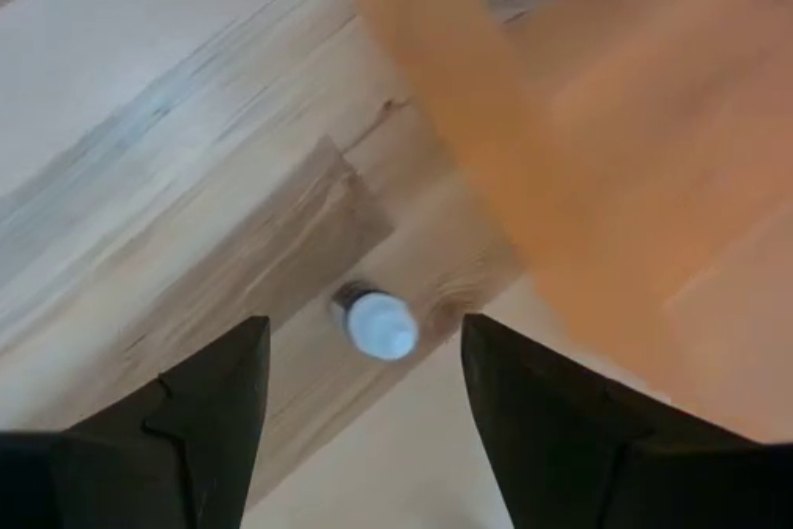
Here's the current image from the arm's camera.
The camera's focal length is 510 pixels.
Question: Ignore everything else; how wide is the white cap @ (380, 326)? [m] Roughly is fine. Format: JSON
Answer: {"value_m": 0.02}

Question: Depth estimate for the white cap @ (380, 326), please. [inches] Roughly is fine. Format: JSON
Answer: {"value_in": 5}

